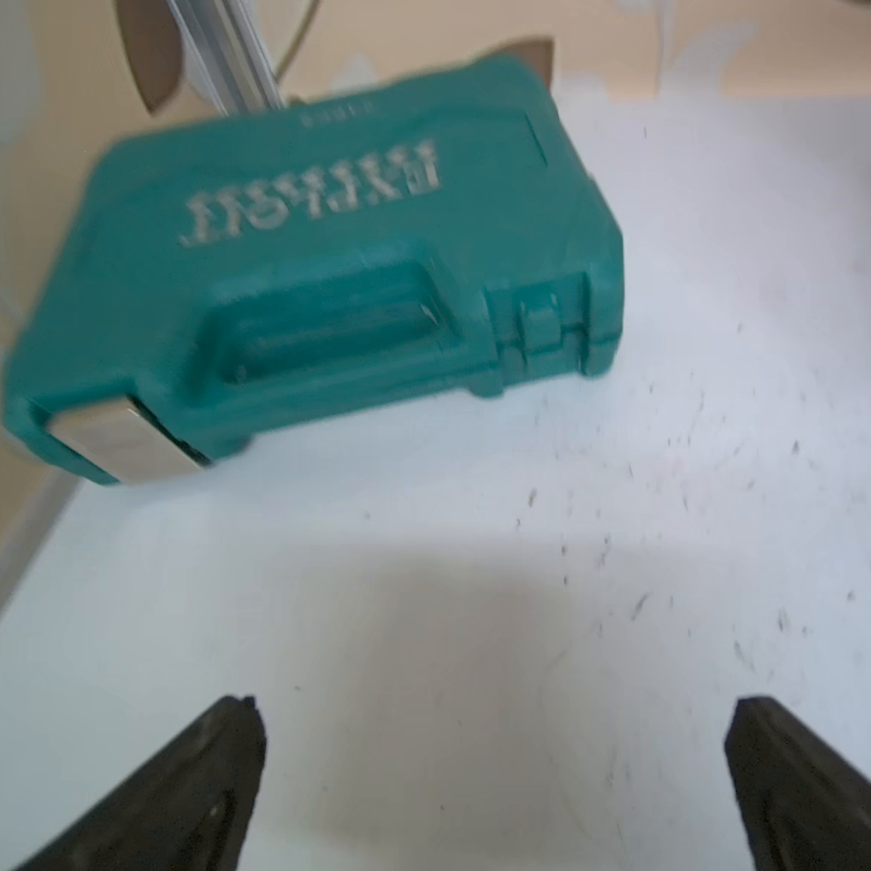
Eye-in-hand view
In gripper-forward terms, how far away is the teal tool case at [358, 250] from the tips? 149 mm
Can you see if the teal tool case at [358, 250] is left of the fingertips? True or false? True
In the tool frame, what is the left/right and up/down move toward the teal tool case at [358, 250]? 56 mm to the left and 63 mm up
